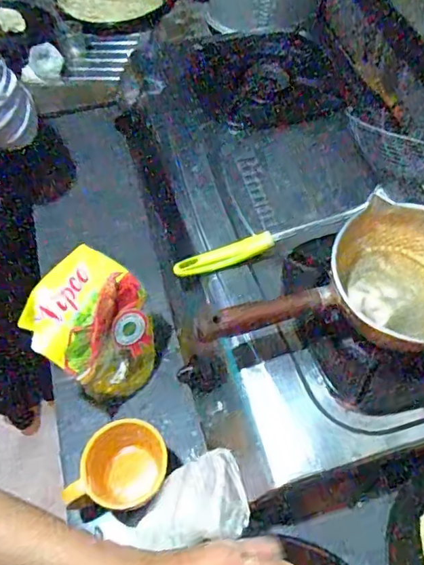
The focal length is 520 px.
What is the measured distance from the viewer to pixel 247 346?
1.804 ft

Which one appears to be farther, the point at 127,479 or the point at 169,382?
the point at 169,382

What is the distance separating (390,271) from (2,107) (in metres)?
0.496

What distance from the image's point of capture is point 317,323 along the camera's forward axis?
53.4 cm

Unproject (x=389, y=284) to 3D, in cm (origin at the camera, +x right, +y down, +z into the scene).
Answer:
(19.1, 0.2, 55.7)

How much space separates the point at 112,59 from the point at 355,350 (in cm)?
76.5

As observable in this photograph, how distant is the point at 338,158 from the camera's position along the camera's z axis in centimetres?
72.5

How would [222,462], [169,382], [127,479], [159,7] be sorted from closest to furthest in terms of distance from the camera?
[222,462] < [127,479] < [169,382] < [159,7]

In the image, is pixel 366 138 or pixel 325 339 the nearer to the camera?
pixel 325 339

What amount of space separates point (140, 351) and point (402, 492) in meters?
0.325

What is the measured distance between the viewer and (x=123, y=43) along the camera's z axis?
40.68 inches

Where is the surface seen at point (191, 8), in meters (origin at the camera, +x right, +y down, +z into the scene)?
(-0.043, -0.574, 1.053)

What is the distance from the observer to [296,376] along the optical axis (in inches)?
21.44

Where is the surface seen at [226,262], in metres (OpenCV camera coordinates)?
(0.017, -0.023, 0.594)

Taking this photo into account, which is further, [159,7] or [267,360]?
[159,7]

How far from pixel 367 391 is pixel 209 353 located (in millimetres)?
163

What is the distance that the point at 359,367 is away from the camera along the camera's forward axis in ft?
1.742

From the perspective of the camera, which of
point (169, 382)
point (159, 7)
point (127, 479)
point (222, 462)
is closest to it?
point (222, 462)

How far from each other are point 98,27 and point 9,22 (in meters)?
0.165

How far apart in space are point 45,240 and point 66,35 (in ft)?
1.487

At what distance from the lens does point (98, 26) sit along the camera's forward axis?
39.68 inches

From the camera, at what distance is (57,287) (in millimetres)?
568

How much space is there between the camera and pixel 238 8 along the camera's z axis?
98.3 centimetres
